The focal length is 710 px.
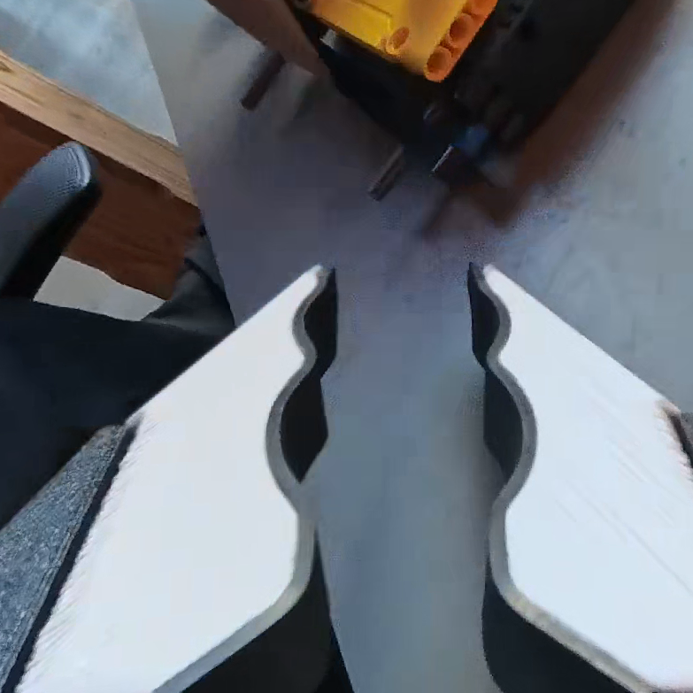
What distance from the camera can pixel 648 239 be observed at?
13.8cm

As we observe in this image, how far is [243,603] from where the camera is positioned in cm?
7.2

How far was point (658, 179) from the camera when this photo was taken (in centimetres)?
14.0

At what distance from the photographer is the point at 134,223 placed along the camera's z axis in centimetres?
111.3

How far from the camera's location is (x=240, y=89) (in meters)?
0.273

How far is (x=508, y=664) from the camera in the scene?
0.242 ft

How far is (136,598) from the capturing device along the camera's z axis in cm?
7.3

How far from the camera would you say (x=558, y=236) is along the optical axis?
0.153 m

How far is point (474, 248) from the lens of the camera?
169 mm
